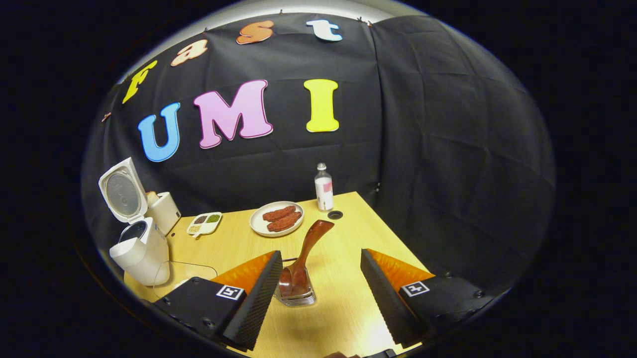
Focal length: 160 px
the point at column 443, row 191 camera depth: 22 in
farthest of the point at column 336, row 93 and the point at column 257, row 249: The point at column 336, row 93
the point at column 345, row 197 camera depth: 26 in
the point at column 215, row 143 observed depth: 24 in
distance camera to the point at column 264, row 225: 20 in
